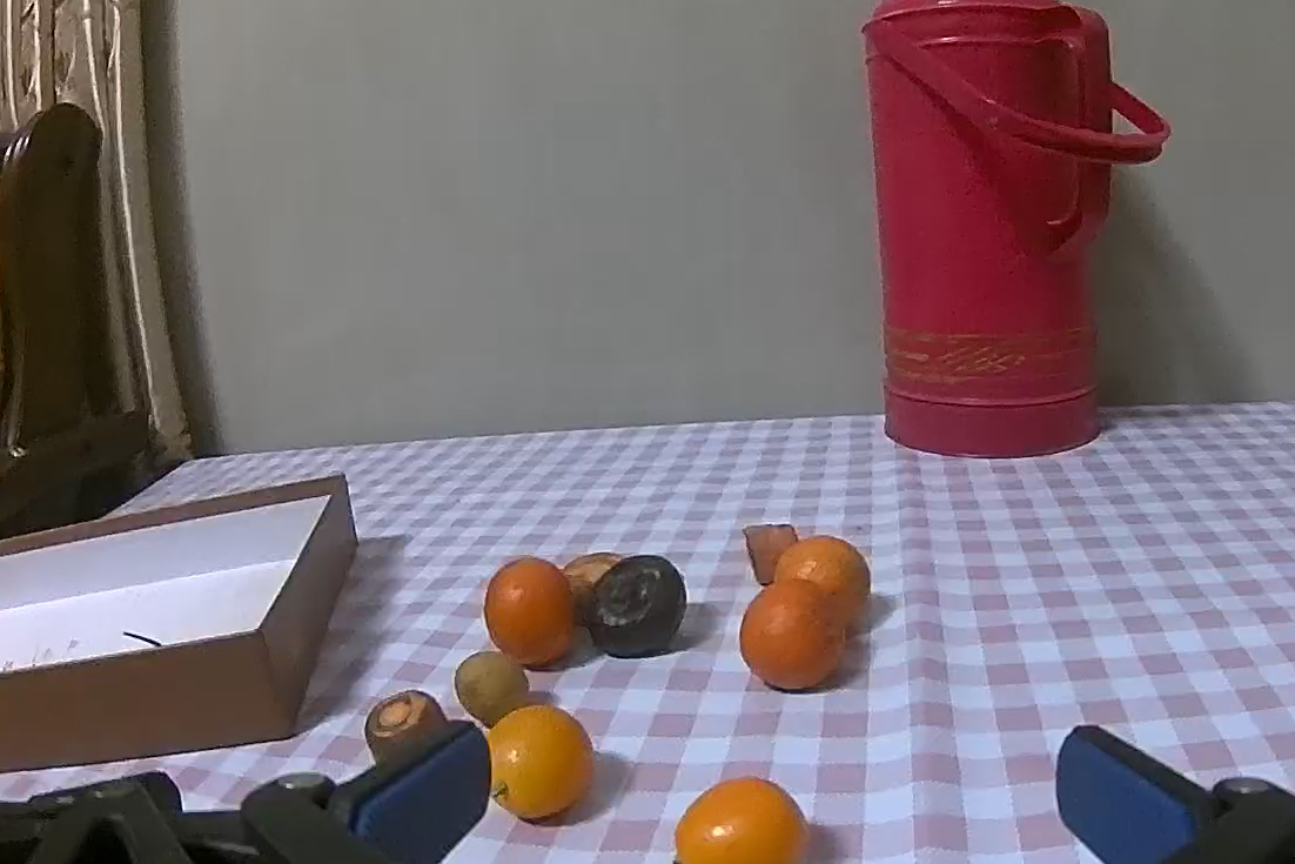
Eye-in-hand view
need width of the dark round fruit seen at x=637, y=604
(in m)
0.037 metres
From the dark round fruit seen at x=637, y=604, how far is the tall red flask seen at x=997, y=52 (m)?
0.375 metres
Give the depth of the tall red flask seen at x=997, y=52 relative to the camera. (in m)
0.449 metres
